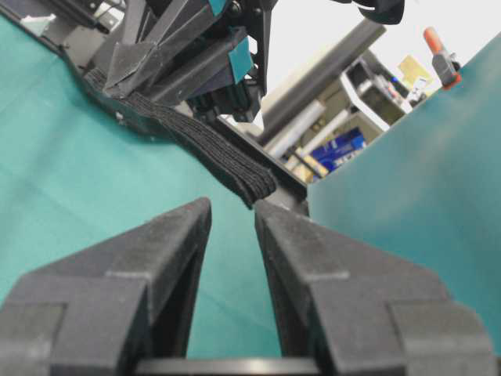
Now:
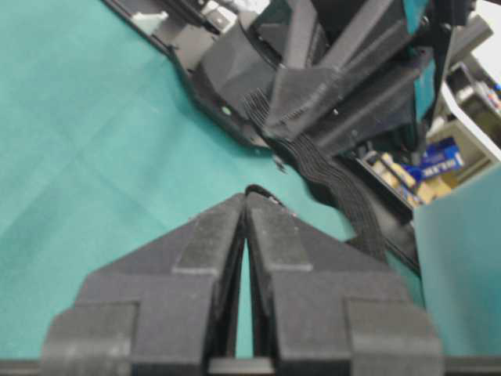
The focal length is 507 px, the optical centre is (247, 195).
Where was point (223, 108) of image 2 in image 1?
hidden
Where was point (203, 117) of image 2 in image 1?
[96, 109]
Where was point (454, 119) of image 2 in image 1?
[357, 110]
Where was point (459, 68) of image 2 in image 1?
[359, 63]
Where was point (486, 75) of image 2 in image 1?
[383, 69]
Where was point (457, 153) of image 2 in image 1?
[363, 142]
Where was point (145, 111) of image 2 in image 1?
[37, 104]
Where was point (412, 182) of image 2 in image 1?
[325, 171]
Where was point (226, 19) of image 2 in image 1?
[116, 19]
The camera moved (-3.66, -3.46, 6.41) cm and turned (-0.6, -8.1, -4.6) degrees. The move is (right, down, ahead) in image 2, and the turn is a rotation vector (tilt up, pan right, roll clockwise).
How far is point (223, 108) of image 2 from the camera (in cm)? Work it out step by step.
Same point in image 1: hidden, so can't triangulate
Depth by eye ≈ 59.7 cm
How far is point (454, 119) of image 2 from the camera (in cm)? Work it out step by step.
Same point in image 1: (357, 110)
Lens distortion: small
With the camera's turn undone = (357, 110) rotated by (0.6, 8.1, 4.6) degrees = (442, 113)
Parallax in x = 442 − 454 = -12 px
Pixels from centre = 442 − 247 = 195 px
Depth = (focal length × move right − pixels from centre × move ahead) / parallax = (507 × (-3.66) − 195 × 6.41) / (-12) = (-1855.62 − 1249.95) / (-12) = -3105.57 / (-12) = 258.8 cm
